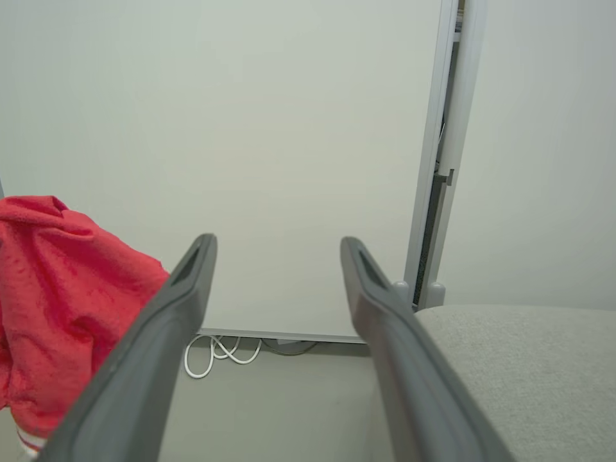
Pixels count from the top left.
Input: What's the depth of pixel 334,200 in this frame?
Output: 68.1 cm.
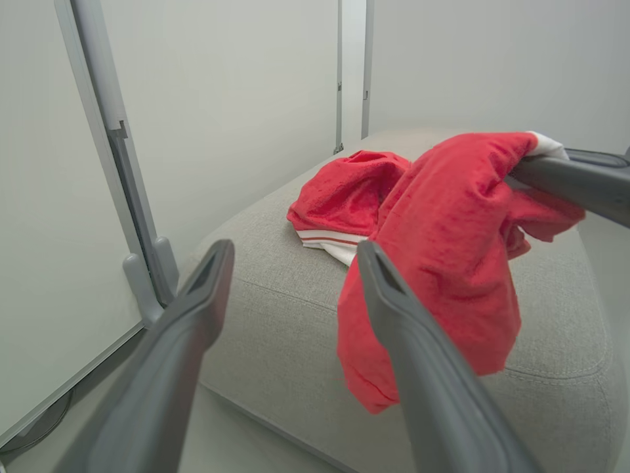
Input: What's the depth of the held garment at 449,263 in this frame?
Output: 14.5 cm.
